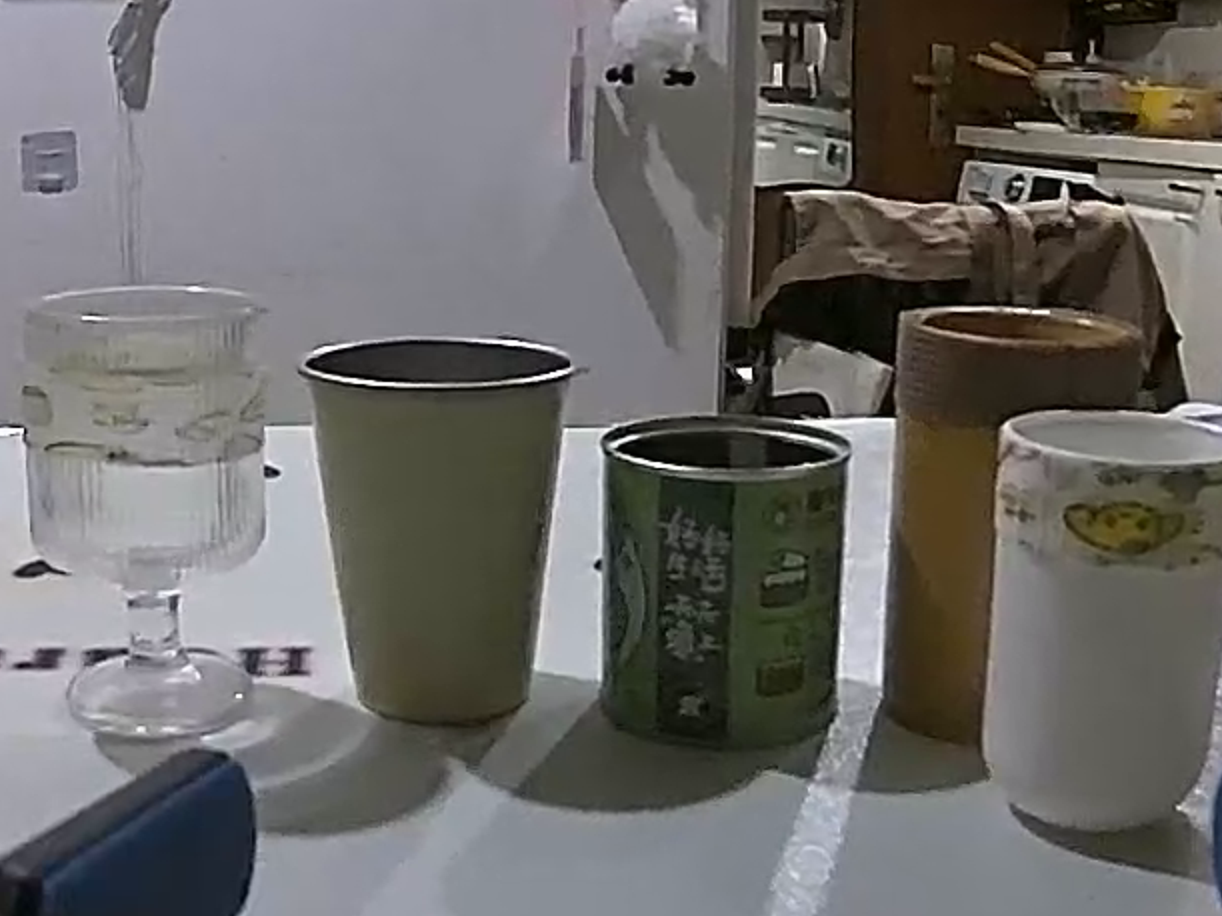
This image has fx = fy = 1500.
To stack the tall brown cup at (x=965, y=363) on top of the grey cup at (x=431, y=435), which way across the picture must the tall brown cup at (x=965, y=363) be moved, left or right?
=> Left
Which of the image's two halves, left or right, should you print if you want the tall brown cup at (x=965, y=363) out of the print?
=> Left
